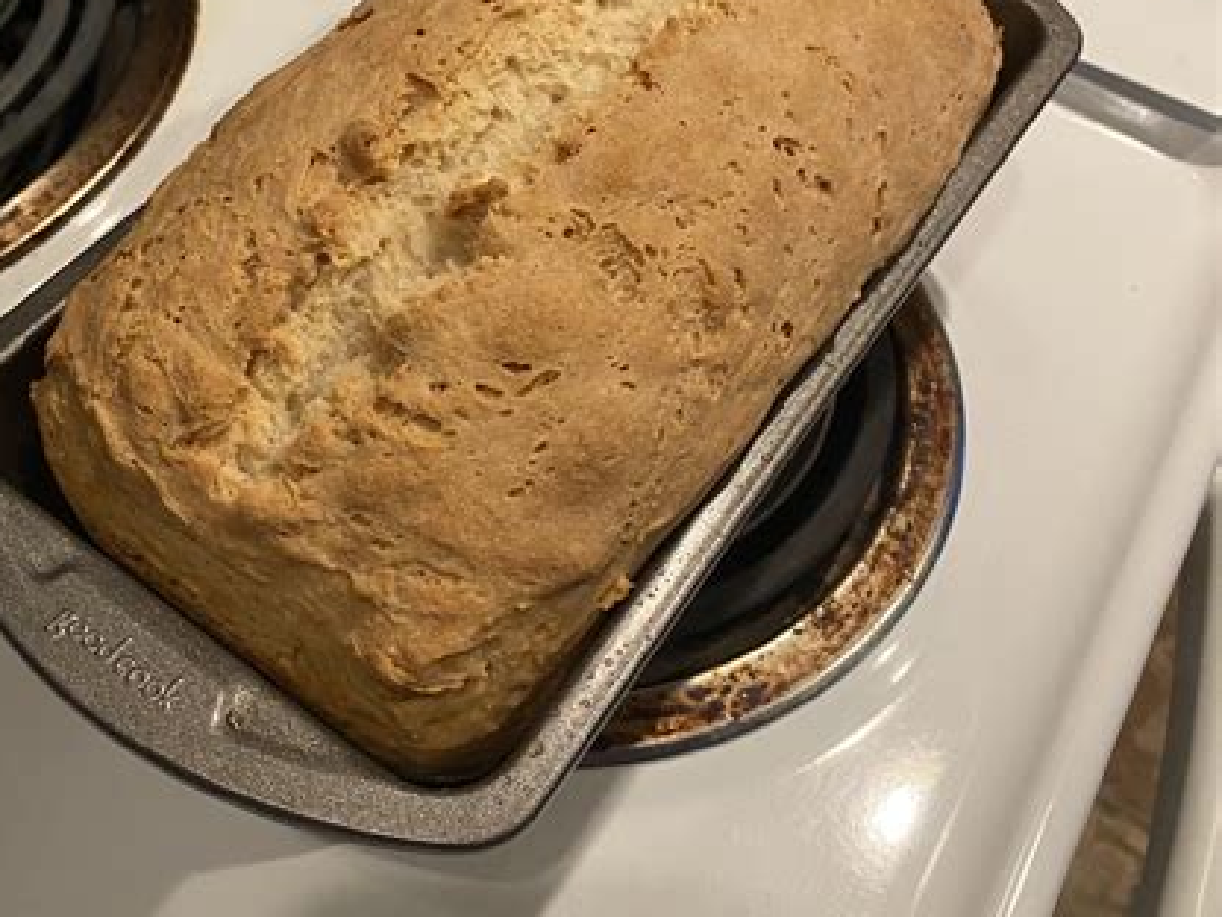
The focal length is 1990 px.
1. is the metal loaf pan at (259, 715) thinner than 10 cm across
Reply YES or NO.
NO
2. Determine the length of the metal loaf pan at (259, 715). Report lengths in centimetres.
25.1
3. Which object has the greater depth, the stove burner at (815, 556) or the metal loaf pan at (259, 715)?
stove burner
